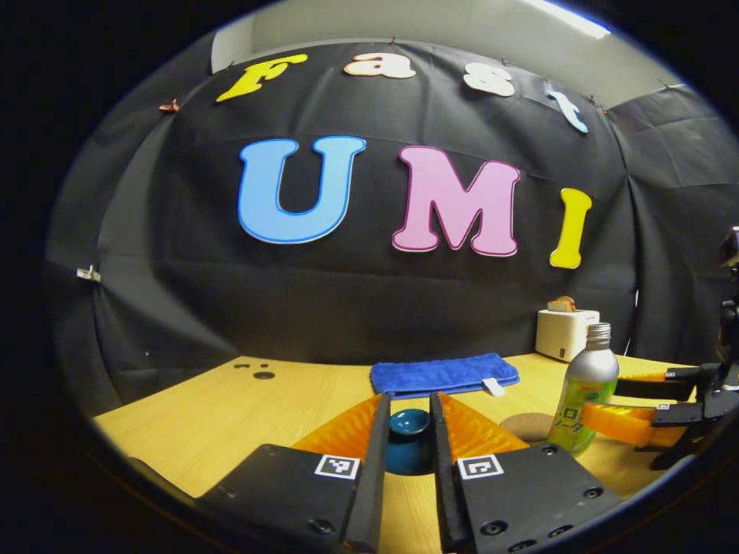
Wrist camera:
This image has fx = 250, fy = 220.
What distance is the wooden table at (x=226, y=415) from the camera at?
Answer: 27.2cm
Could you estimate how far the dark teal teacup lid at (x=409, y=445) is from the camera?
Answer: 9.9cm
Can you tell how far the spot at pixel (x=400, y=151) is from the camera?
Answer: 57.7cm
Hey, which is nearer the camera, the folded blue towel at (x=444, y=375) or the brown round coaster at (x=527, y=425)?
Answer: the brown round coaster
